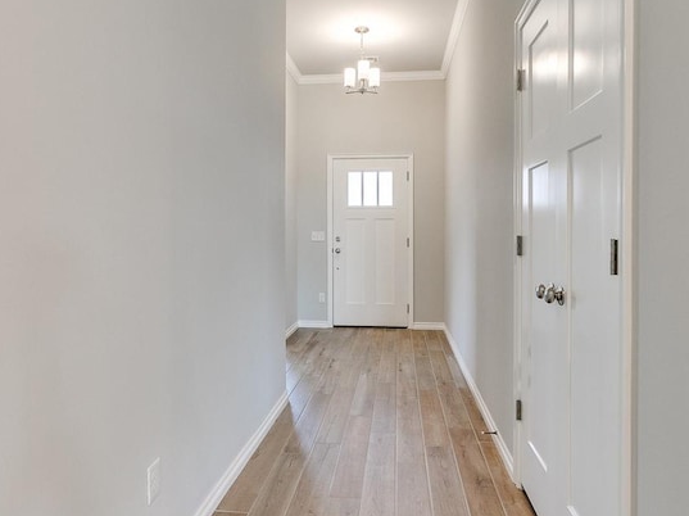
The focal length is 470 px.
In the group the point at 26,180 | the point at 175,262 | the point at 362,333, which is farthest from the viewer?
the point at 362,333

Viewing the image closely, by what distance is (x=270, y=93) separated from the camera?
267 cm

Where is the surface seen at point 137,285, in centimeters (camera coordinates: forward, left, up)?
(131, 58, -8)

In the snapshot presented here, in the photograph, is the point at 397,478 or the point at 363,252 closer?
the point at 397,478

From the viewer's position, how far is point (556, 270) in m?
1.57

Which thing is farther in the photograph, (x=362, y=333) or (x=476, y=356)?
(x=362, y=333)

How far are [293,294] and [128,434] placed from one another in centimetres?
397

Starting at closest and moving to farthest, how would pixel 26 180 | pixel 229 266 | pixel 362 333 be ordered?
pixel 26 180
pixel 229 266
pixel 362 333

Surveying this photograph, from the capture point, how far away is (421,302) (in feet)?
17.7

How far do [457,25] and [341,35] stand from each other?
1.04 meters

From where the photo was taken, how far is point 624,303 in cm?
106

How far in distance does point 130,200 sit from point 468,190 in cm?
269

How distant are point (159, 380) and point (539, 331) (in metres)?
1.34

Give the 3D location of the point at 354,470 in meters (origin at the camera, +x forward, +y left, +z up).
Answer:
(2.16, -0.05, -0.98)

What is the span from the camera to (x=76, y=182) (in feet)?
3.43

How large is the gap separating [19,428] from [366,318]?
15.3ft

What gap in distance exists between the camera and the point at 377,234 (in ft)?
17.8

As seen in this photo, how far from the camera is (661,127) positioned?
91cm

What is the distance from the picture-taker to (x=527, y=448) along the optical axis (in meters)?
1.90

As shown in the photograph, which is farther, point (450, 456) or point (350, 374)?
point (350, 374)

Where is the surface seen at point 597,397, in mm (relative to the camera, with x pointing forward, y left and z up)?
(1251, -673, -370)

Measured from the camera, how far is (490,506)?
1.86 m

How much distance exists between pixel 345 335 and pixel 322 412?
2207 mm
